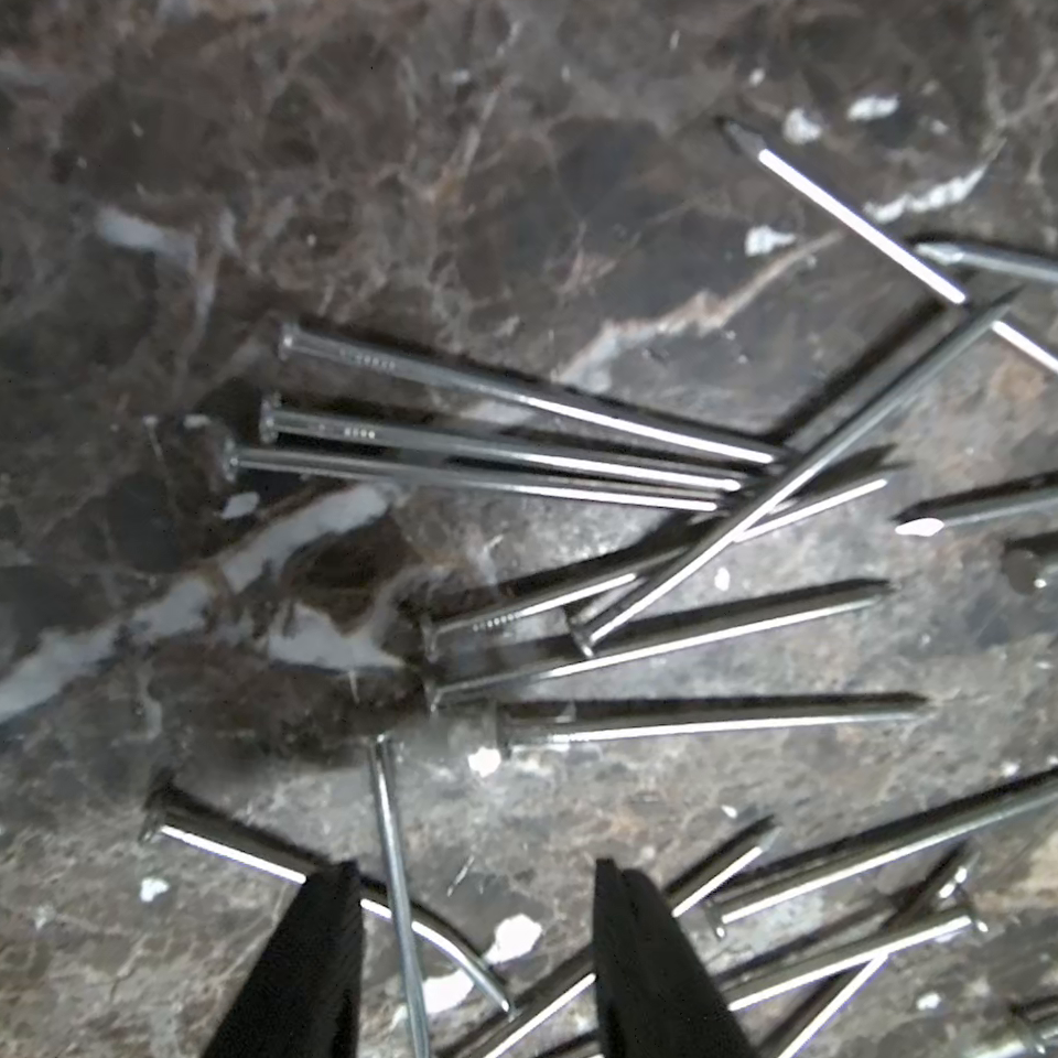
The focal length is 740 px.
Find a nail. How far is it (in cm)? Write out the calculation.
Pixel: (364, 356)
Edges: (280, 337), (780, 454)
Span in the image = √((780 − 280)² + (454 − 337)²) = 514 px
Physical span ≈ 6.9 cm
Depth = focal length × physical span ÷ span in the image = 740 × 6.9 ÷ 514 = 9.9 cm
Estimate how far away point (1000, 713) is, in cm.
12.8
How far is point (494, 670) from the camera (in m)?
0.110
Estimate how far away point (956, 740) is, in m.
0.128
